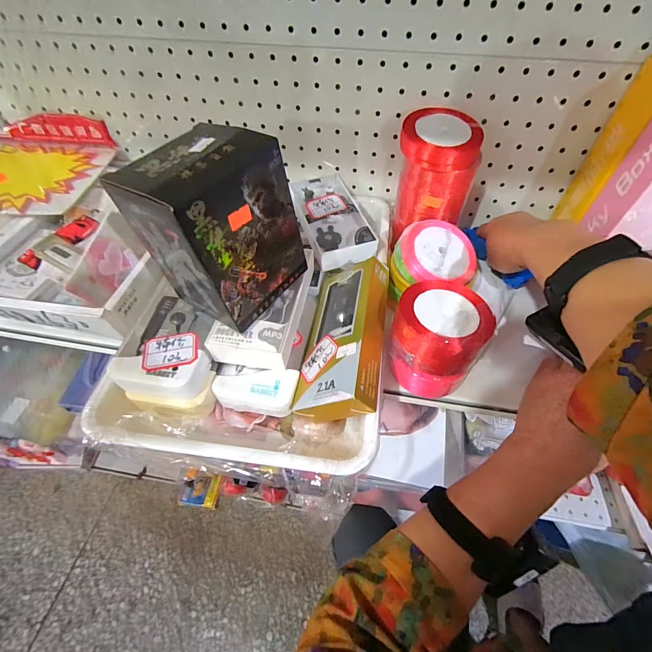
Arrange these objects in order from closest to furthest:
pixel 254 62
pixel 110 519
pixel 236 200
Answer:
pixel 236 200 < pixel 254 62 < pixel 110 519

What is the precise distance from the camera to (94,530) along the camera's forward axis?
98.7cm

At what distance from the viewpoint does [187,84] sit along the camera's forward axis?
1.392 ft

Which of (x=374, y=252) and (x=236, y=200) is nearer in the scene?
(x=236, y=200)

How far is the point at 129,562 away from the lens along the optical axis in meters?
0.950

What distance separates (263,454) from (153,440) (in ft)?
0.318

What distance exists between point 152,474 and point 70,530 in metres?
0.266

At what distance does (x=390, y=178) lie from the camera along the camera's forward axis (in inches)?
18.42

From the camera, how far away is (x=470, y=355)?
0.310m

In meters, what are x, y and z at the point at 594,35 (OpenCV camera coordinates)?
(0.257, -0.278, 0.318)

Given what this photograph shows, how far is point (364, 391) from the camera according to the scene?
0.909 ft

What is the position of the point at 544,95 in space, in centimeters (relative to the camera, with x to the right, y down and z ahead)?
(23.7, -24.9, 35.9)

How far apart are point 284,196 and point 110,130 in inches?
15.18

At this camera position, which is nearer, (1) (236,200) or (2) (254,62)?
(1) (236,200)

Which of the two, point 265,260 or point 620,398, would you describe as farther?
point 265,260

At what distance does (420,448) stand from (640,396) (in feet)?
1.393

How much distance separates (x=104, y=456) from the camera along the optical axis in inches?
38.25

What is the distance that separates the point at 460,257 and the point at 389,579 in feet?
1.031

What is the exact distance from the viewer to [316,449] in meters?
0.311

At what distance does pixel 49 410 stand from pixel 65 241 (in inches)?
17.57

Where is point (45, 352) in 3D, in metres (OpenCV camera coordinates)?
(-0.596, 0.057, 0.727)

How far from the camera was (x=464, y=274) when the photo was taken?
0.359 m

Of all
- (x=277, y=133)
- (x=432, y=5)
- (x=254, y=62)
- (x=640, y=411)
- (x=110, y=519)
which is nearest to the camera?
(x=640, y=411)
